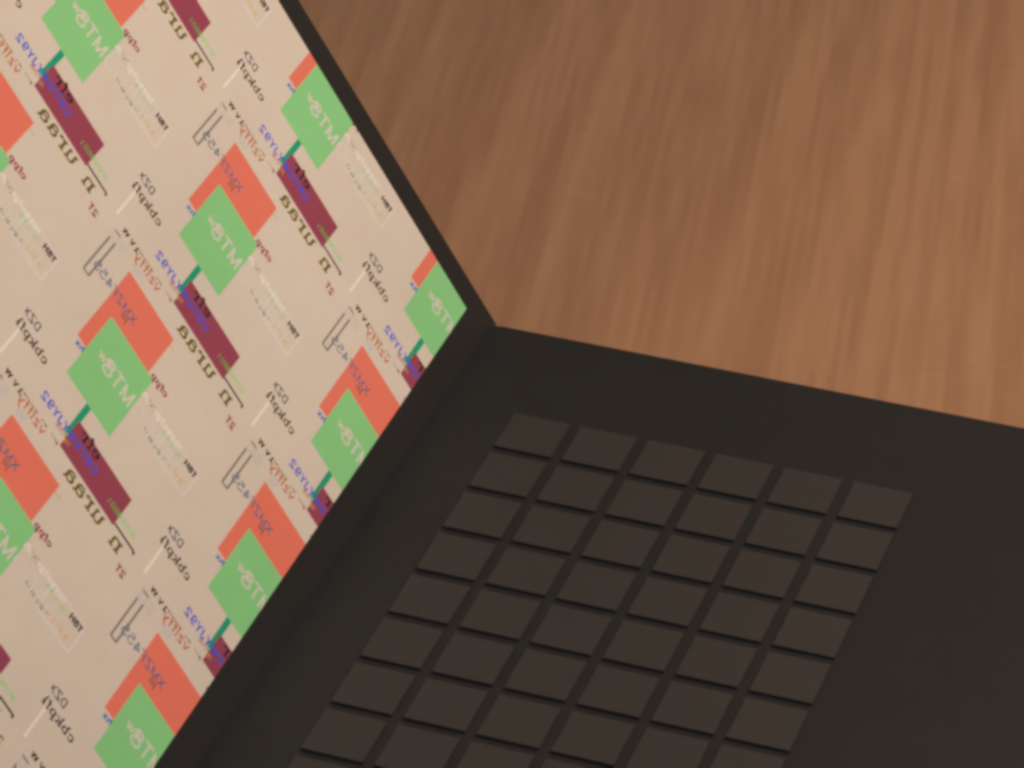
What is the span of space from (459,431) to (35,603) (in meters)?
0.178

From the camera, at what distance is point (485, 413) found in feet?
3.484

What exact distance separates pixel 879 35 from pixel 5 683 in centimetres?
46.5

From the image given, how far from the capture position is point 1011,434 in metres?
1.051

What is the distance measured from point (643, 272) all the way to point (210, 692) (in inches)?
9.56

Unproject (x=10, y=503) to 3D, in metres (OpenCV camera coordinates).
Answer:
(-0.116, 0.028, 0.912)

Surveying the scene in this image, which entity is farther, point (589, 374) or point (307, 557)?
point (589, 374)

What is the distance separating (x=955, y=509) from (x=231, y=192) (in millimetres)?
205

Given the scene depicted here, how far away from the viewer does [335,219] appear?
3.441ft

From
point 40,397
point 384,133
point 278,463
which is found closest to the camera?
point 40,397

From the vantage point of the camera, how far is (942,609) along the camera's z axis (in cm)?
98.9

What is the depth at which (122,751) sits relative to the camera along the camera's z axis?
0.921 metres

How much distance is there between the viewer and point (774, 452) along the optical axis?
41.16 inches

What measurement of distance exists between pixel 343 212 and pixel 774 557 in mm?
152

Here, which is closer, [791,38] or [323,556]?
[323,556]

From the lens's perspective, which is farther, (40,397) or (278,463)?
(278,463)

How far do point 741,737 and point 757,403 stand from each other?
143mm

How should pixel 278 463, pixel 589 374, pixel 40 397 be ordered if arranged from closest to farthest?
pixel 40 397 < pixel 278 463 < pixel 589 374

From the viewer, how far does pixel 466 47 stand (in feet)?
4.103

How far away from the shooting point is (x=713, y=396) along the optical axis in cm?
106.7

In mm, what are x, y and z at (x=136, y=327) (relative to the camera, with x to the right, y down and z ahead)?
(-92, -14, 967)

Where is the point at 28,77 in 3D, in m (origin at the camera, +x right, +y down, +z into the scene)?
(-0.118, -0.075, 0.959)

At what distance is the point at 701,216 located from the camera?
1166mm
